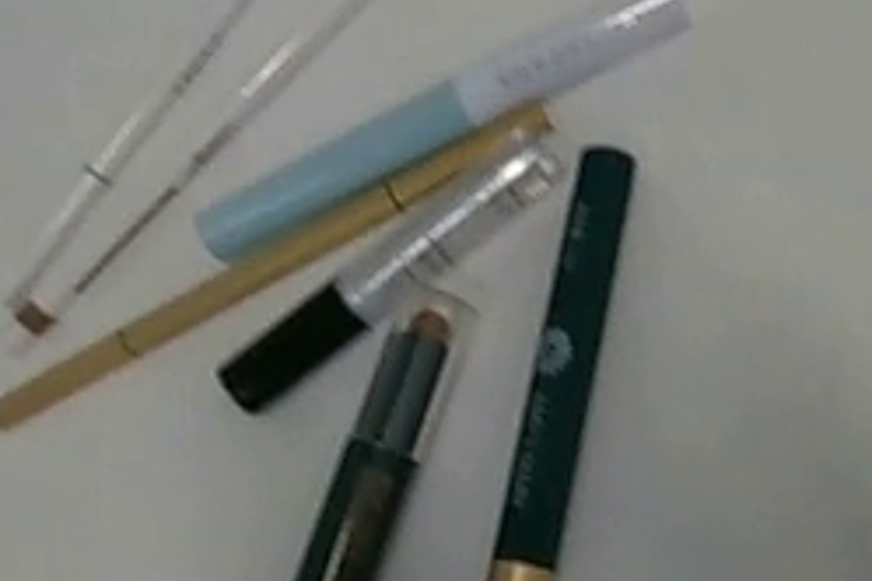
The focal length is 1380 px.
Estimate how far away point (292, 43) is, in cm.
33.9
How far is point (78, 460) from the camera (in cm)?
32.6
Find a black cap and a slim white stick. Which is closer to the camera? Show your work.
Black cap: at (320, 327), depth ≈ 31.0 cm
Slim white stick: at (141, 117), depth ≈ 34.4 cm
Comparison: 31.0 < 34.4
Answer: black cap
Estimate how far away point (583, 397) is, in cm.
29.2
